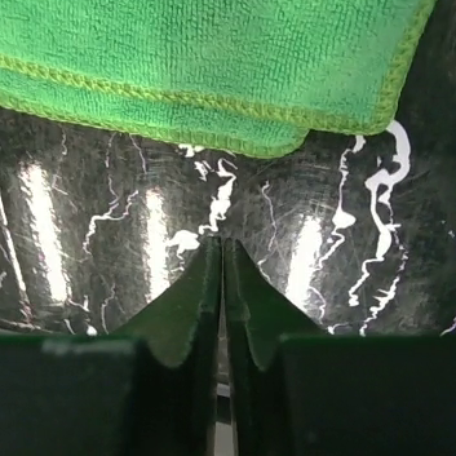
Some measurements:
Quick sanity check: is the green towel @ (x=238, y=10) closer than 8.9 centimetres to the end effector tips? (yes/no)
Yes.
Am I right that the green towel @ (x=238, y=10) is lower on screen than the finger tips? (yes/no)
No.
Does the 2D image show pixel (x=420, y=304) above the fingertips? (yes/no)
No.
